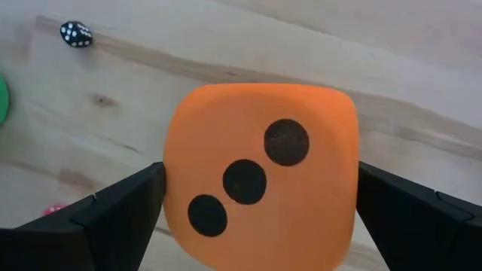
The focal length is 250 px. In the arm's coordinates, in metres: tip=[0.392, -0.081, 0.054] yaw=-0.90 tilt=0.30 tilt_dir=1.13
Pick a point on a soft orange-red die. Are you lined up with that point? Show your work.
Soft orange-red die: at (261, 149)
Where the gripper would land: (264, 175)
Error right in the image ≈ -0.001 m
Error up in the image ≈ 0.013 m
Image right, in the arm's axes = (cos(yaw), sin(yaw)) = (cos(-0.90), sin(-0.90)) = (0.622, -0.783)
Image up, in the arm's axes = (-sin(yaw), cos(yaw)) = (0.783, 0.622)
Move = error right × image right + error up × image up = -0.001 × (0.622, -0.783) + 0.013 × (0.783, 0.622) = (0.010, 0.009) m
Goal = tip + move = (0.392, -0.081) + (0.010, 0.009) = (0.402, -0.072) m
Length of the move = √(0.010² + 0.009²) = 0.013 m
Lined up (within 0.02 m)? 0.013 < 0.02, so yes
